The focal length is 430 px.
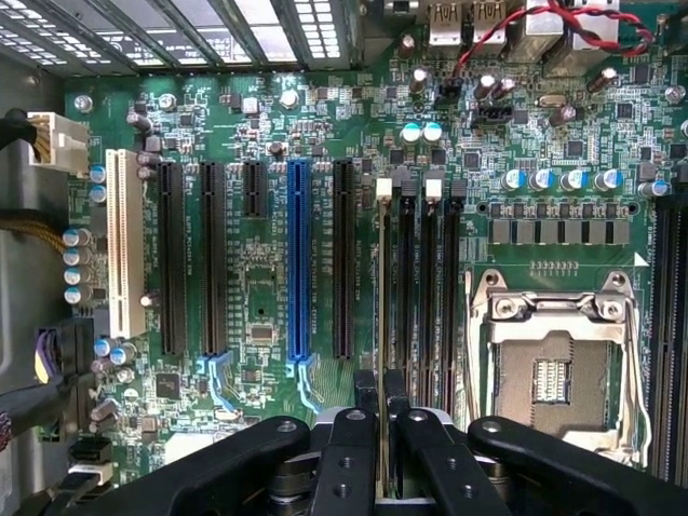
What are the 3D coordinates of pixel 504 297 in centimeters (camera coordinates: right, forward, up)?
(7.2, 19.0, -1.8)

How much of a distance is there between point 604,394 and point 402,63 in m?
0.176

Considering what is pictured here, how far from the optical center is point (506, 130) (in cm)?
19.1

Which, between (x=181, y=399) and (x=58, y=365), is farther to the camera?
(x=181, y=399)

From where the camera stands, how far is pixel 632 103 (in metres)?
0.187

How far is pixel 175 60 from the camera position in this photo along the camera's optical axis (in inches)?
7.37

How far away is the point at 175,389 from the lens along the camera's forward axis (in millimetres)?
206

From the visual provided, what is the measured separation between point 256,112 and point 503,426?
16.5 cm

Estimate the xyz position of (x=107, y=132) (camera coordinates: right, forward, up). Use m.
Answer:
(-0.113, 0.202, 0.060)

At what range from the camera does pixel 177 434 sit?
8.12 inches

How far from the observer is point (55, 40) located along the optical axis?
167 mm

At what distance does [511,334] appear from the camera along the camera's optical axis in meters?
0.186

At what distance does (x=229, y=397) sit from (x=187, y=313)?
46 millimetres

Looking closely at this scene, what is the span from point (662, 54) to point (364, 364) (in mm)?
191

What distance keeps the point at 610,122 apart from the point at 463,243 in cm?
8.4

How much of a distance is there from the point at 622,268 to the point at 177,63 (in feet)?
0.721

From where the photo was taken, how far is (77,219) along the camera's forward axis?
0.205 m

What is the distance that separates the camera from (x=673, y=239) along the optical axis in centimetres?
18.5

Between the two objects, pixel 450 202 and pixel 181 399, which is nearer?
pixel 450 202

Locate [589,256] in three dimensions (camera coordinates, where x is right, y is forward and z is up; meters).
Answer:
(0.110, 0.190, 0.001)
